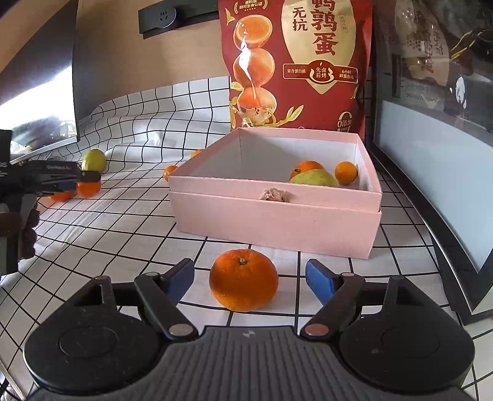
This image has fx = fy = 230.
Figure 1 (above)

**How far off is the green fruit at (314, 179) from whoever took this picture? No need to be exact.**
About 21 cm.

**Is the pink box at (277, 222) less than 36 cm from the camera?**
Yes.

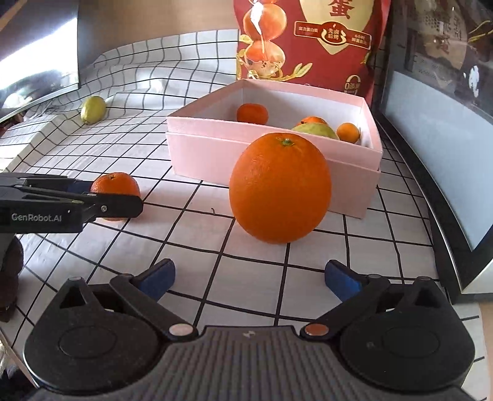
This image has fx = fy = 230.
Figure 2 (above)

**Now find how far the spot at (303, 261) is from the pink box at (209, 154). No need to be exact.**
About 13 cm.

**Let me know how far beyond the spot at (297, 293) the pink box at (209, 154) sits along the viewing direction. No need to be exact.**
About 7 cm.

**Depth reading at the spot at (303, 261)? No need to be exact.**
About 16 cm.

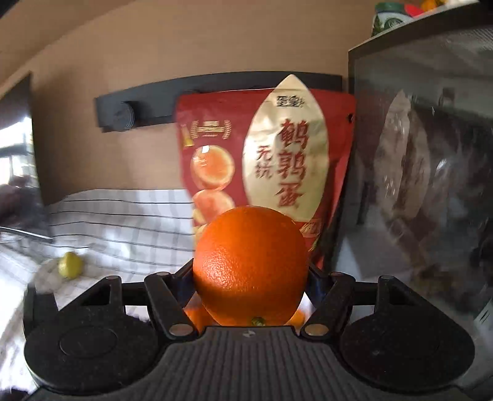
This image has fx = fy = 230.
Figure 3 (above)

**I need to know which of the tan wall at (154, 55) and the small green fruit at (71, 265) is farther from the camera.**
The small green fruit.

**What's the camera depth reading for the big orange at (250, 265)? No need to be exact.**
About 9 cm.

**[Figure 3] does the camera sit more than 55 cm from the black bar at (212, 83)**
No.

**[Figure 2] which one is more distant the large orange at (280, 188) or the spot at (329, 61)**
The spot at (329, 61).

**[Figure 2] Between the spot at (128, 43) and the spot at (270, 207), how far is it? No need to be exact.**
About 60 cm.

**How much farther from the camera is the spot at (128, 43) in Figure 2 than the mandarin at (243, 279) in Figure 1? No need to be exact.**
29 cm.

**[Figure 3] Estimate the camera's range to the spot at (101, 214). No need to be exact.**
About 49 cm.

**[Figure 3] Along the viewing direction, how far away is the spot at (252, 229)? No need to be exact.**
About 10 cm.

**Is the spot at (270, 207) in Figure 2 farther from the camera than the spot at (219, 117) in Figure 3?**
No.

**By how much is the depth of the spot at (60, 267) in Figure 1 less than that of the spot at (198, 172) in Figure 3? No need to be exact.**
16 cm.

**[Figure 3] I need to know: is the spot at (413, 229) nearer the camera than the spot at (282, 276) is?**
No.

